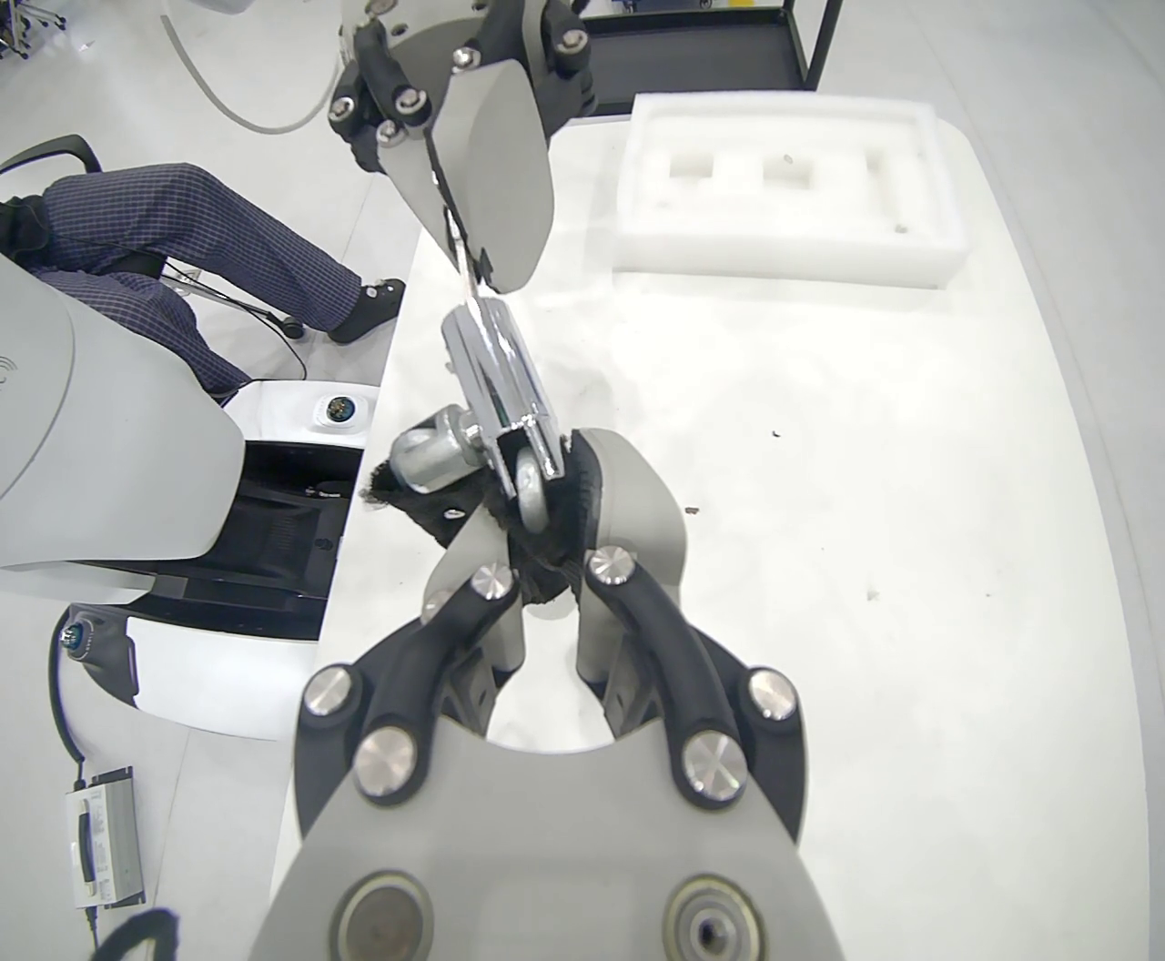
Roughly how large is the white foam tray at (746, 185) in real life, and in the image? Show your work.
Real size ≈ 30.1 cm
Edges: (621, 176), (954, 195)
Apparent size = √((954 - 621)² + (195 - 176)²) = 334 px
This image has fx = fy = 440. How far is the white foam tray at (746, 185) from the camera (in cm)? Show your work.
Depth = focal length · real size / apparent size = 440 · 30.1 / 334 = 39.7 cm
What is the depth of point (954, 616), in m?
0.28
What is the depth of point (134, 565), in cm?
37.2
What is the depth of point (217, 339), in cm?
135.2
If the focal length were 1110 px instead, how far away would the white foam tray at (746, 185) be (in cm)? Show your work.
Depth = focal length · real size / apparent size = 1110 · 30.1 / 334 = 100.0 cm
